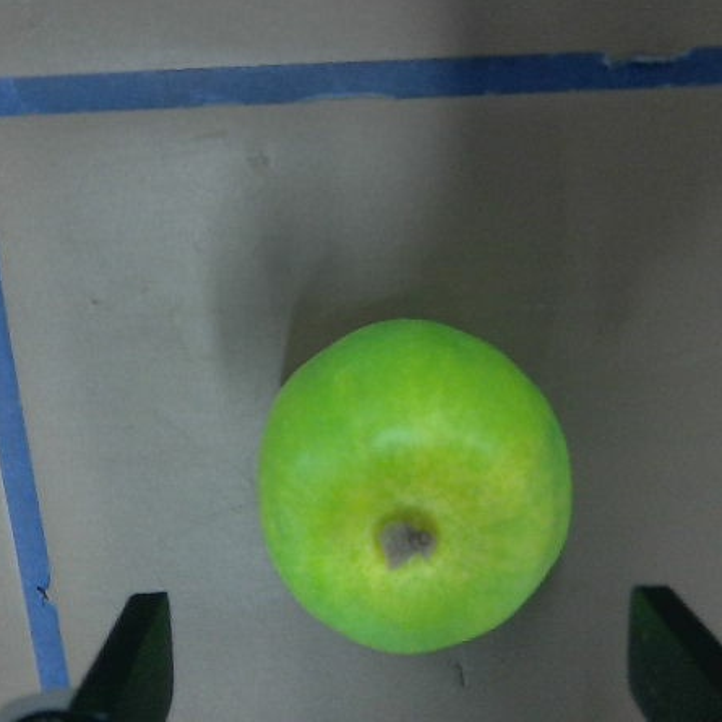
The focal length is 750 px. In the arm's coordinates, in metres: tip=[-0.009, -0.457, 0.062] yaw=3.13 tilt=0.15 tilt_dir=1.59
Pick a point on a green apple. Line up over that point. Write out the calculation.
Green apple: at (417, 469)
Going straight down, the gripper lands at: (392, 578)
Gap right in the image: about 0.006 m
Gap up in the image: about 0.025 m
Image right, in the arm's axes = (cos(yaw), sin(yaw)) = (cos(3.13), sin(3.13)) = (-1.000, 0.012)
Image up, in the arm's axes = (-sin(yaw), cos(yaw)) = (-0.012, -1.000)
Move = gap right * image right + gap up * image up = 0.006 * (-1.000, 0.012) + 0.025 * (-0.012, -1.000) = (-0.006, -0.025) m
Target = tip + move = (-0.009, -0.457) + (-0.006, -0.025) = (-0.015, -0.482) m
Length of the move = sqrt((-0.006)^2 + (-0.025)^2) = 0.026 m
Lined up before the move (within 0.02 m)? 0.026 >= 0.02, so no
